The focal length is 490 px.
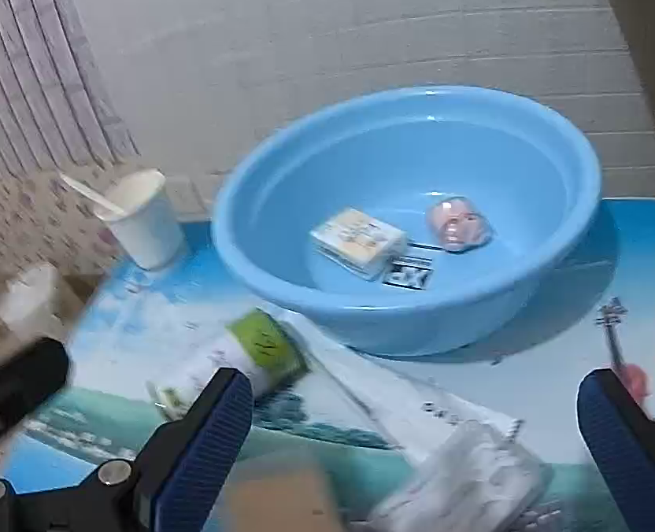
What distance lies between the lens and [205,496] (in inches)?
3.44

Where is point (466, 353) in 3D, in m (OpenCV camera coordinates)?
(0.089, 0.058, 0.299)

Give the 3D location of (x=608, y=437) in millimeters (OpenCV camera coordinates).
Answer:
(57, 37, 84)

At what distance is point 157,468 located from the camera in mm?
80

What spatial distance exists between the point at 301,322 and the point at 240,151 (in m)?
0.646

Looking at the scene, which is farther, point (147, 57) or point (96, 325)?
point (147, 57)

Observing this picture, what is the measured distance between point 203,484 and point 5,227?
1.631m

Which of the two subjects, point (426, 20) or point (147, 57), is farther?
point (147, 57)

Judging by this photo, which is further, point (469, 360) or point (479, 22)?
point (479, 22)

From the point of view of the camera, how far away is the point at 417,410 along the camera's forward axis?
0.260 m

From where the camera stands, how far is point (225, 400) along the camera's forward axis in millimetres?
103

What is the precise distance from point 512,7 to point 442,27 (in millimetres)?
112

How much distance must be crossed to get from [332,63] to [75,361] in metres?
0.588

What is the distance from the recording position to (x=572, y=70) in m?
0.638

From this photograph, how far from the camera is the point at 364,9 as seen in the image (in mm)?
661

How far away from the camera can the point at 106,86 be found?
0.864 meters

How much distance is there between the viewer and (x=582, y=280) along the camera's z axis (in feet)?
1.027

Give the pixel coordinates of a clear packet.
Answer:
[460, 496]
